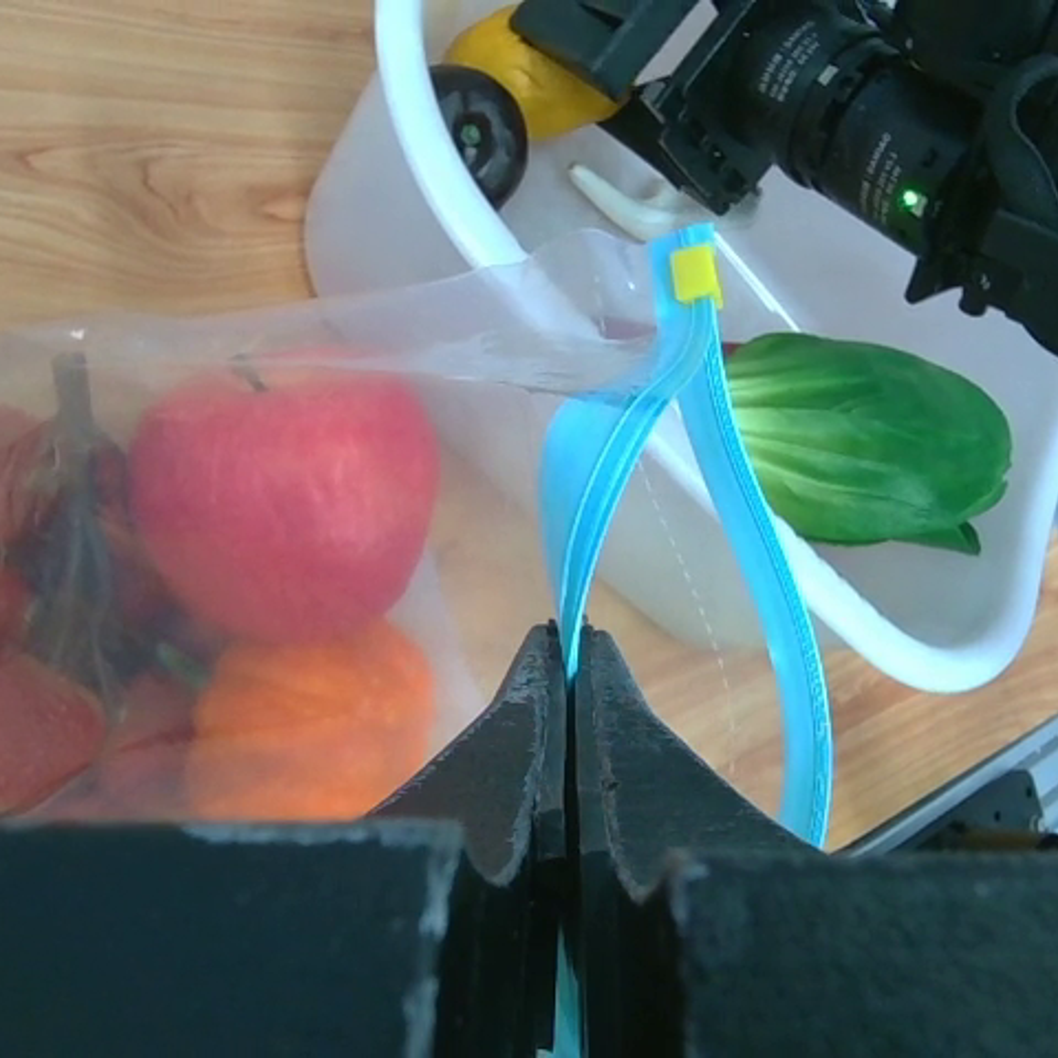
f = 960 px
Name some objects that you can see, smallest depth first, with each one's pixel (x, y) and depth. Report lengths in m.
1. red apple: [300, 510], 0.226 m
2. orange pumpkin: [329, 730], 0.241 m

